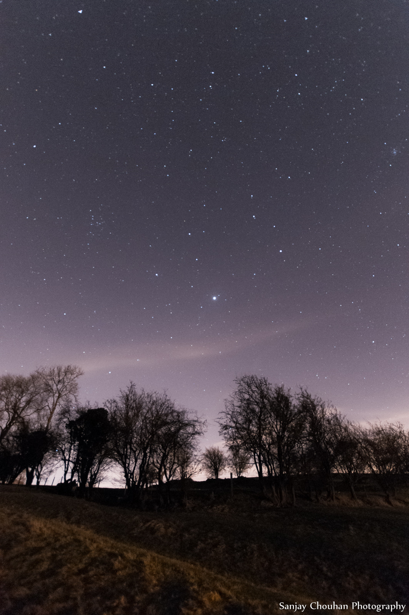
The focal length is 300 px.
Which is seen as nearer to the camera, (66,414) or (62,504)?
(62,504)

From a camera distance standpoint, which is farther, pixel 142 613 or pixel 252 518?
pixel 252 518

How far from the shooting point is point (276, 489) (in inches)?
1162

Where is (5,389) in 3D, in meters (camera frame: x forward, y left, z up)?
(43.19, 28.67, -11.90)

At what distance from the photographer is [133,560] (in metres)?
12.4

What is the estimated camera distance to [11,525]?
1517cm

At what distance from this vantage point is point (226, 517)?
920 inches

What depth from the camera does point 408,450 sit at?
42.8 metres

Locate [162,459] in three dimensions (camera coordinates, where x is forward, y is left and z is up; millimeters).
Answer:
(31531, 4373, -15973)

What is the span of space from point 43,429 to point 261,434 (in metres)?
32.4

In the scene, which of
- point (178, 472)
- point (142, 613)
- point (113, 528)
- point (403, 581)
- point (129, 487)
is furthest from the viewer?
point (178, 472)

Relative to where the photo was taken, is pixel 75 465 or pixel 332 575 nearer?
pixel 332 575

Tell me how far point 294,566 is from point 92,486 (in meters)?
28.9

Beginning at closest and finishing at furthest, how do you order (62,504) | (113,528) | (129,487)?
(113,528) < (62,504) < (129,487)

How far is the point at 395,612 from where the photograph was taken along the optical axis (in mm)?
10969

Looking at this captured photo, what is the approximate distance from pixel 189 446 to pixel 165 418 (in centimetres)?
455

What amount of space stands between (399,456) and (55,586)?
4227cm

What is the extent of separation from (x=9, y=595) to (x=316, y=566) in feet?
41.7

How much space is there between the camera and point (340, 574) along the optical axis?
13.4 metres

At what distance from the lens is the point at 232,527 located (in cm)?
1936

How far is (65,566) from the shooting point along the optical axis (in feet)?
37.8

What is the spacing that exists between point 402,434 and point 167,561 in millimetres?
43935

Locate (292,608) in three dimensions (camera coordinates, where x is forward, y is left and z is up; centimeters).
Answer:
(995, -291, -1001)
